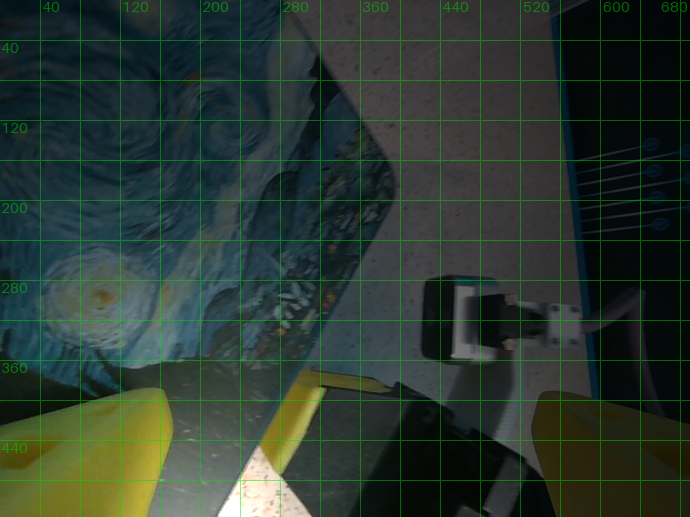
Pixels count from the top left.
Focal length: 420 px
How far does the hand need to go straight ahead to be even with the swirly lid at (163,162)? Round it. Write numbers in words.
four centimetres
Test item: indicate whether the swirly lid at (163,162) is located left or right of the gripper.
left
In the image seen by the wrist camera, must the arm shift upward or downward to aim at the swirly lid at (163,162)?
up
